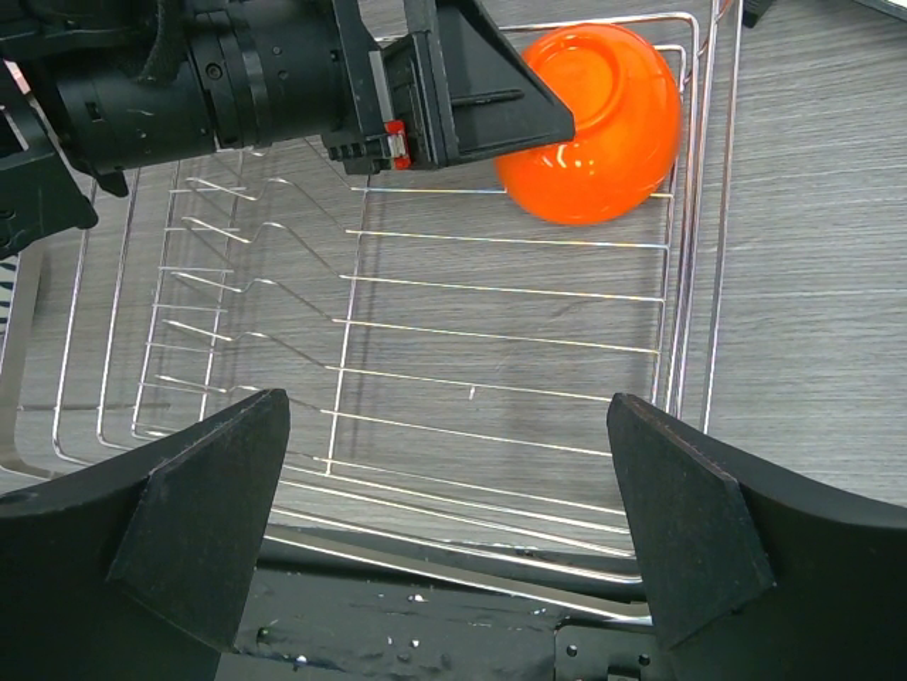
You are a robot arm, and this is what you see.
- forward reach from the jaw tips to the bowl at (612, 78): 19 centimetres
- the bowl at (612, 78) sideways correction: 8 centimetres right
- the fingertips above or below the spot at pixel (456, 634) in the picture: above
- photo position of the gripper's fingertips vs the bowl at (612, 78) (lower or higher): lower
